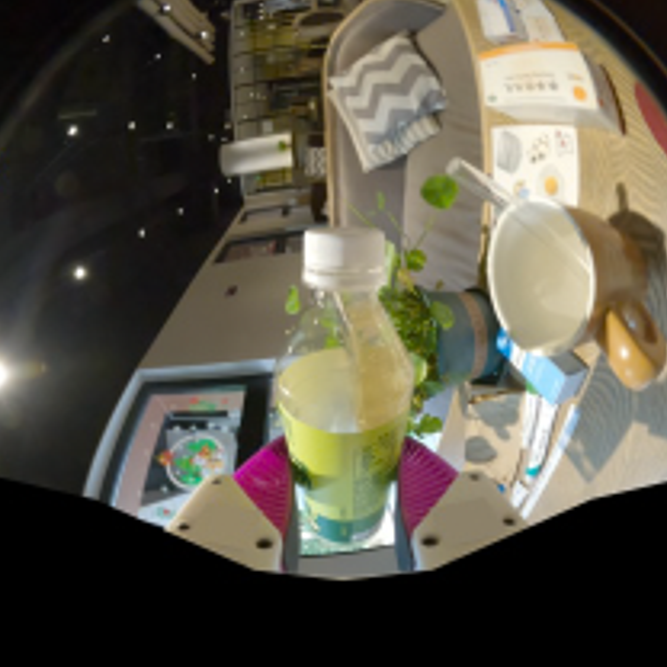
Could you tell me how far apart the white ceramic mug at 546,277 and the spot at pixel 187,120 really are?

510 cm.

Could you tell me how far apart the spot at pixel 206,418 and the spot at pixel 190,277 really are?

219 cm.

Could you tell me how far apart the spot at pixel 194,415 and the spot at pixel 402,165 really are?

177 cm.

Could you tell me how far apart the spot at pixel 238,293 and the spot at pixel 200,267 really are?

119 cm.

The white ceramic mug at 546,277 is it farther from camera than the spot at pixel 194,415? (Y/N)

N.

